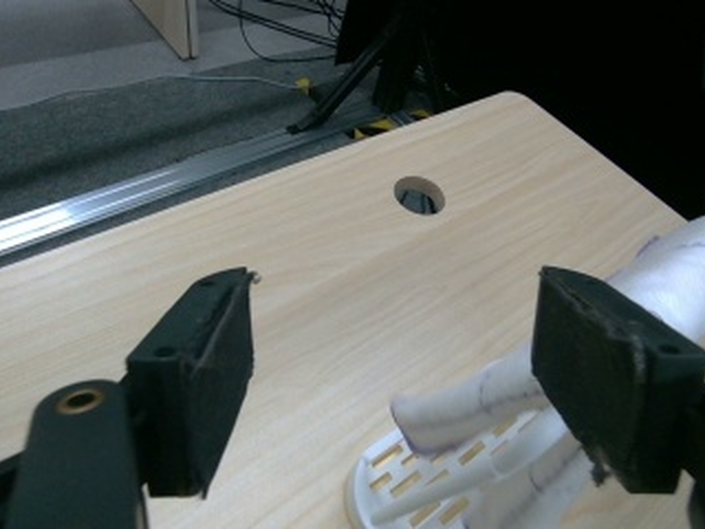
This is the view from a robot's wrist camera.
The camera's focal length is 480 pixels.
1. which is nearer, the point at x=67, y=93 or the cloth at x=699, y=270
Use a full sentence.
Comparing the point at x=67, y=93 with the cloth at x=699, y=270, the nearer to the camera is the cloth at x=699, y=270.
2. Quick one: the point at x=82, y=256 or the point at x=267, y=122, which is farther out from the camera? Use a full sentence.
Of the point at x=267, y=122 and the point at x=82, y=256, the more distant from the viewpoint is the point at x=267, y=122.
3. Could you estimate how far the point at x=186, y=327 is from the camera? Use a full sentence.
The photo places the point at x=186, y=327 at a depth of 3 inches.
